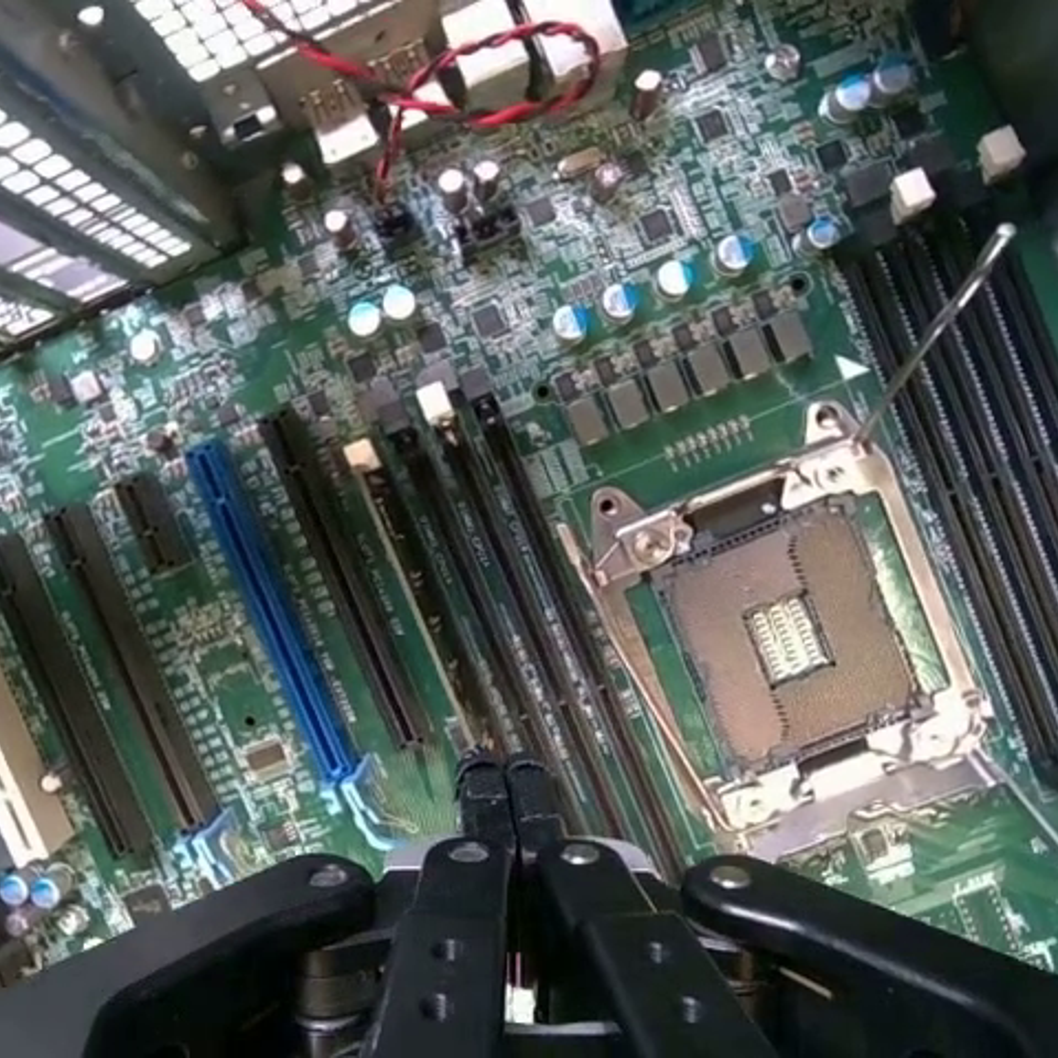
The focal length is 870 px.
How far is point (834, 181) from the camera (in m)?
0.206
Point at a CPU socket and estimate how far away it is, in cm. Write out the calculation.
Location: (792, 642)
Opposite edges: (640, 692), (934, 578)
Size in the image = √((934 - 640)² + (692 - 578)²) = 315 px
Real size ≈ 7.7 cm
Distance from the camera = focal length × real size / size in the image = 870 × 7.7 / 315 = 21.3 cm
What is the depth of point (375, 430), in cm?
21.8
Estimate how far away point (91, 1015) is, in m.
0.076
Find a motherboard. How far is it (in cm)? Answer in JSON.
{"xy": [457, 439], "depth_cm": 21.2}
